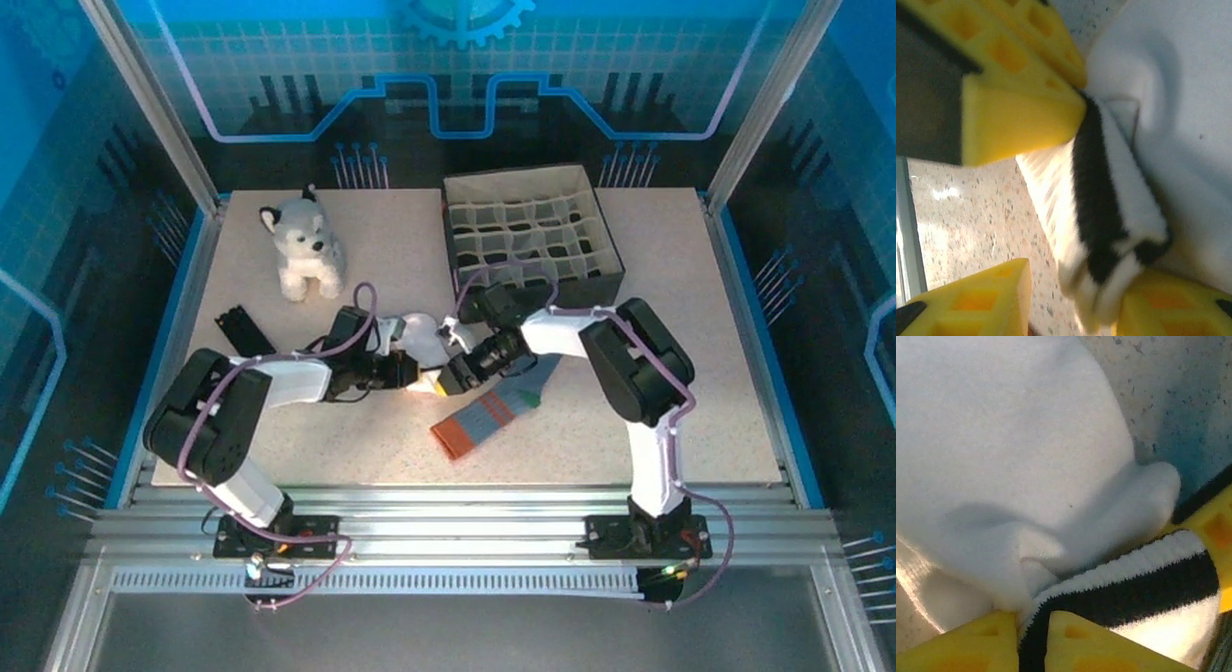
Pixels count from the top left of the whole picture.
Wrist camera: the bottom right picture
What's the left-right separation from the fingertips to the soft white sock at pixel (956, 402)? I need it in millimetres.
I need to move sideways to line up with the soft white sock at pixel (956, 402), and the move is 20mm to the left.
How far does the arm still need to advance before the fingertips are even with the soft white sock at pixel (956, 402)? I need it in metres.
In the pointing direction, the distance still to close between the jaws and the soft white sock at pixel (956, 402) is 0.031m.
